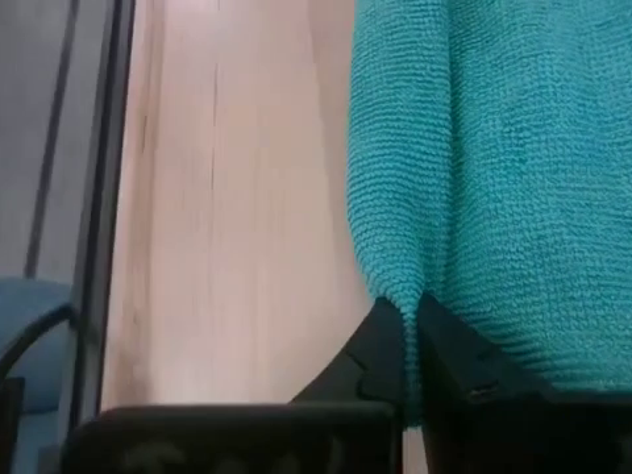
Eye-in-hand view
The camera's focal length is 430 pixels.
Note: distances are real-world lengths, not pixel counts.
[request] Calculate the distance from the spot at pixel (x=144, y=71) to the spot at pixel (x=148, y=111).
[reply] 0.025 meters
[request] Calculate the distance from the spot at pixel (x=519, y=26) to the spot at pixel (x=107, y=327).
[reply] 0.170 meters
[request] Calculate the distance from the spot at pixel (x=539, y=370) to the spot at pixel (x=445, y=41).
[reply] 0.090 meters
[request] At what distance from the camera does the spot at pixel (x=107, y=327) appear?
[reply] 0.164 meters
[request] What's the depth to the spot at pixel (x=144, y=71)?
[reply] 0.207 meters
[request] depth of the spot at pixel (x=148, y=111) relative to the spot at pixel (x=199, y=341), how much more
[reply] 0.054 meters
